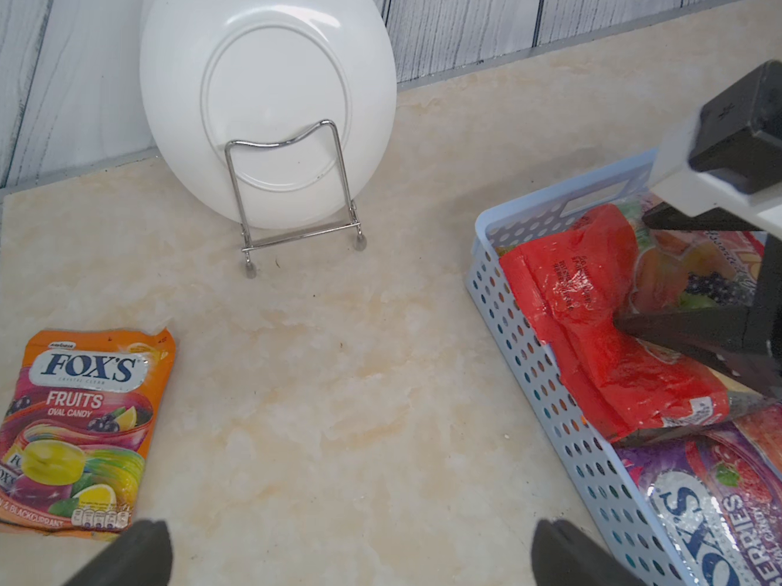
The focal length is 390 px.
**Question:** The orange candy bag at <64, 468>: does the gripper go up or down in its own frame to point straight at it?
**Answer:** Down.

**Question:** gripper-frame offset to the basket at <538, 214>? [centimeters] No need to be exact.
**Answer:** Right by 17 centimetres / up by 0 centimetres / forward by 26 centimetres.

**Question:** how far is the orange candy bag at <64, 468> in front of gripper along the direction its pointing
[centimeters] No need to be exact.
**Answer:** 15 centimetres.

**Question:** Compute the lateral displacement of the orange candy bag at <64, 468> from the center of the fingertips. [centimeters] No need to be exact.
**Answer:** Left by 21 centimetres.

